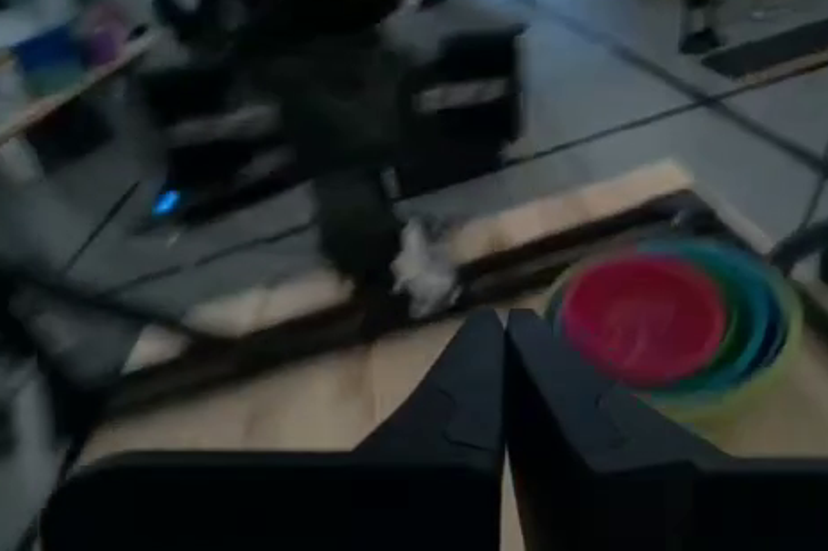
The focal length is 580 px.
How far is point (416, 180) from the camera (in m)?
2.641
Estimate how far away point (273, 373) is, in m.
0.646
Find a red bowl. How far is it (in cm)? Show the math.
Pixel: (645, 316)
Edge pixels: (564, 320), (725, 320)
Apparent size = 725 - 564 = 161 px
Physical size ~ 11.5 cm
Distance = focal length * physical size / apparent size = 580 * 11.5 / 161 = 41.4 cm
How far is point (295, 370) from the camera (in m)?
0.642
